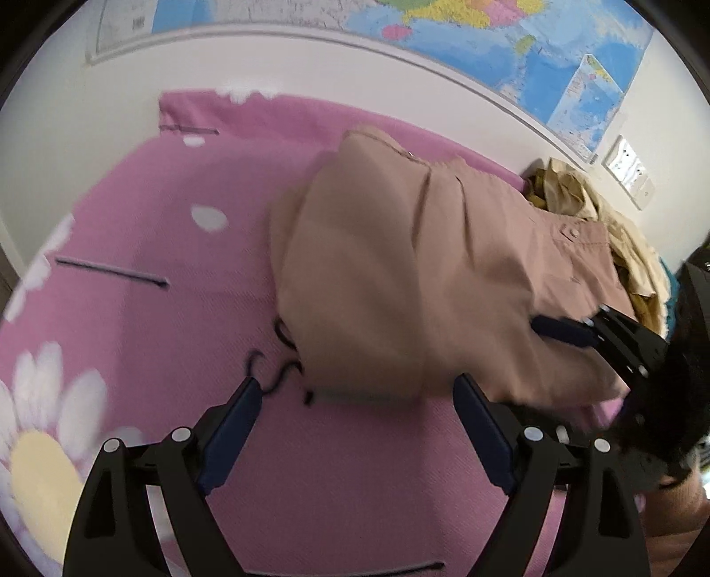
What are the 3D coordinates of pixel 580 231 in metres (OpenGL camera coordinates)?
(0.289, 0.093, -0.262)

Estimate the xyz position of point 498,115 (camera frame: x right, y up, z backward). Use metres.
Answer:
(0.200, 0.268, -0.287)

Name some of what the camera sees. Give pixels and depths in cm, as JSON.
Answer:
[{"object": "pink flowered sheet", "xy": [147, 337], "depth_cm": 10.9}]

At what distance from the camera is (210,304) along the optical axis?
131mm

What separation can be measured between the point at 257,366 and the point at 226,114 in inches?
12.69

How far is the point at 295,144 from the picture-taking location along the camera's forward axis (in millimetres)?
293

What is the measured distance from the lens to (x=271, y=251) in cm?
15.8

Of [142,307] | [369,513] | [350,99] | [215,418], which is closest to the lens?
[215,418]

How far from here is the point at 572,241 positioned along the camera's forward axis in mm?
262

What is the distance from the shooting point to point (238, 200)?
0.180 m

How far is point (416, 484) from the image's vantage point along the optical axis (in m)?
0.109

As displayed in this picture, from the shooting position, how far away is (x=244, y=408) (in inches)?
3.53

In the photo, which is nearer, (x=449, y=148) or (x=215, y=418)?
(x=215, y=418)

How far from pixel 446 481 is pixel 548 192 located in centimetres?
41.1

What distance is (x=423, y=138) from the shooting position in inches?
12.26

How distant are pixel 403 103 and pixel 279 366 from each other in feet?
1.129

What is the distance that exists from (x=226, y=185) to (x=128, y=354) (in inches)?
5.86

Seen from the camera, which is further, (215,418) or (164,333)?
(164,333)
